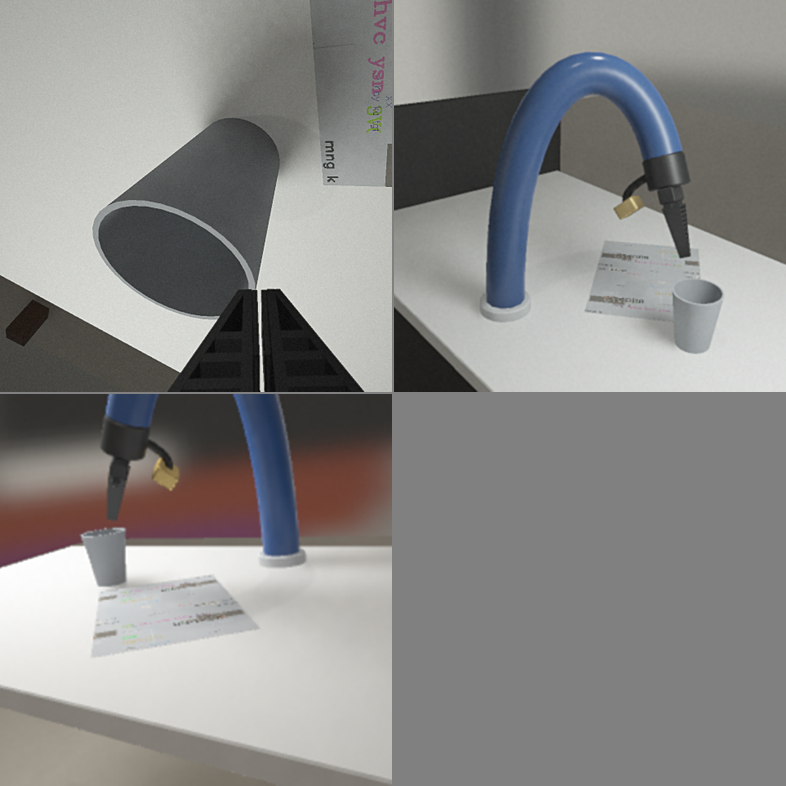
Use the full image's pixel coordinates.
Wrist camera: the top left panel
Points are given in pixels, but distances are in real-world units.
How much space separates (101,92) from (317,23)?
0.492ft

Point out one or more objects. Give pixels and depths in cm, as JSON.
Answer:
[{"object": "cup", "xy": [206, 194], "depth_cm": 14.4}]

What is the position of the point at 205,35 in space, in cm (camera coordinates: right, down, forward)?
(0.6, -8.8, 18.6)

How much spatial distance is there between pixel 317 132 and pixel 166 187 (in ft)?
0.335

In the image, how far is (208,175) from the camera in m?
0.155

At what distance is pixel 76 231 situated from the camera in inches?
14.90

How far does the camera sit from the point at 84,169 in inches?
12.04

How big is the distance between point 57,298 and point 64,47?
39.0cm

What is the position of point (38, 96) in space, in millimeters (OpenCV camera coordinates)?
(-112, -74, 272)

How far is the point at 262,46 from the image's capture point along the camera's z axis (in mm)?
176

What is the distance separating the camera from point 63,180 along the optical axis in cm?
32.9

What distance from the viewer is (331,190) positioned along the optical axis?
21.3 cm

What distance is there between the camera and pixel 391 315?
26.3cm

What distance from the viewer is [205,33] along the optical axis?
18.6cm
